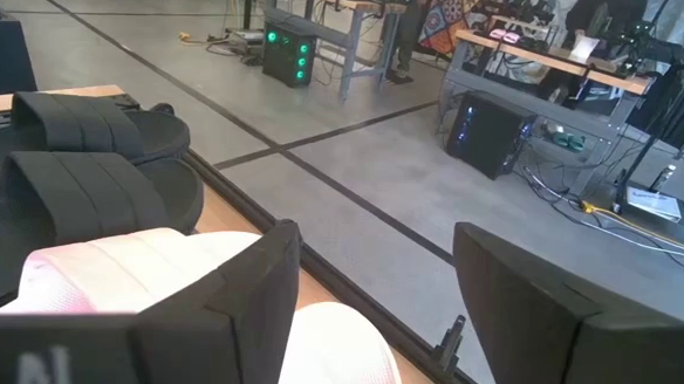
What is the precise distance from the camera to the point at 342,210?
2101 mm

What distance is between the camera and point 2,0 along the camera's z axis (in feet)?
12.55

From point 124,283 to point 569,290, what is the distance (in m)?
0.18

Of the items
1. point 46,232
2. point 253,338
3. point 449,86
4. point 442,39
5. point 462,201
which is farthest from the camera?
point 442,39

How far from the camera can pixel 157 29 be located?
13.461ft

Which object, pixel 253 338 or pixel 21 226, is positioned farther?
pixel 21 226

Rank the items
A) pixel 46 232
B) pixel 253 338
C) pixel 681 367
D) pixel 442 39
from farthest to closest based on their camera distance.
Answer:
1. pixel 442 39
2. pixel 46 232
3. pixel 253 338
4. pixel 681 367

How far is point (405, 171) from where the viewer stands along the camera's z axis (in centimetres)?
259.3

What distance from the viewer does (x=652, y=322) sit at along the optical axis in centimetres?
5.9

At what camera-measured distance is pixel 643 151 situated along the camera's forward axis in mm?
2655

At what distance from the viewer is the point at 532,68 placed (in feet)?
9.48

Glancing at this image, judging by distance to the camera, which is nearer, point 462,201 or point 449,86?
point 462,201

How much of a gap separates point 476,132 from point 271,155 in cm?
147.2

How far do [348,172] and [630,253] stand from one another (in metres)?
1.75

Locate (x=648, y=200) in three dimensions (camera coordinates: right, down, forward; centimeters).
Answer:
(207.5, 5.9, 259.1)

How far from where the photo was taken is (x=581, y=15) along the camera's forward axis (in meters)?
2.53

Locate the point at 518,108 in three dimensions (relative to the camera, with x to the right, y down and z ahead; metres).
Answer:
(1.217, -0.580, 2.632)

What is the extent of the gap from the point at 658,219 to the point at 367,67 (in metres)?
2.65

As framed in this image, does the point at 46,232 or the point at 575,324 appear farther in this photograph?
the point at 46,232

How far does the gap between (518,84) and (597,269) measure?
1.48 m

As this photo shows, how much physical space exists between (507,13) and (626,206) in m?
1.59

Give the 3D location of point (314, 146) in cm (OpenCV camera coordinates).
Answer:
(-19.2, -31.2, 263.2)

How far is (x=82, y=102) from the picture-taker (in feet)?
1.01
